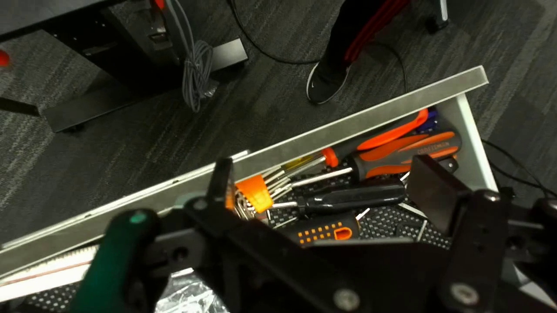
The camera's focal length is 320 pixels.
Q1. How far would I have to move to get from the open grey metal drawer at (x=366, y=119) to the point at (x=201, y=263) in a straight line in cm?
A1. 20.8 centimetres.

Q2. ok so the open grey metal drawer at (x=366, y=119) and the point at (x=285, y=125), which one is further away from the camera in this shot
A2. The point at (x=285, y=125).

Q3. I want to know how far the point at (x=468, y=47) is from the camera. (Unit: cm)
A3. 111.8 centimetres.

Q4. Is the point at (x=26, y=72) less than 250 centimetres from the camera? Write 1 for yes and 0 for no.
A4. 1

